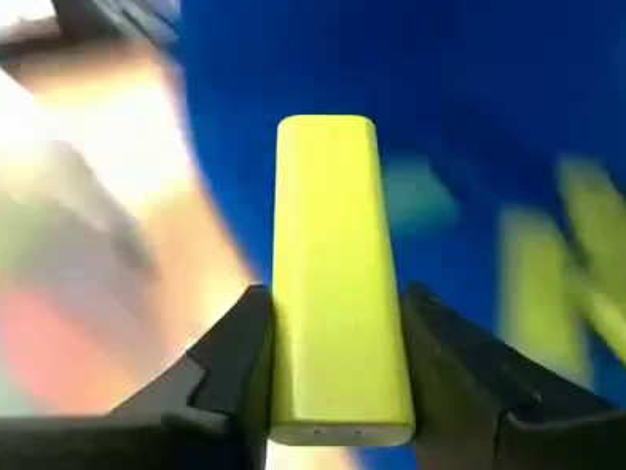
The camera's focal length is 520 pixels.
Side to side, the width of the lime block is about 2.3 cm.
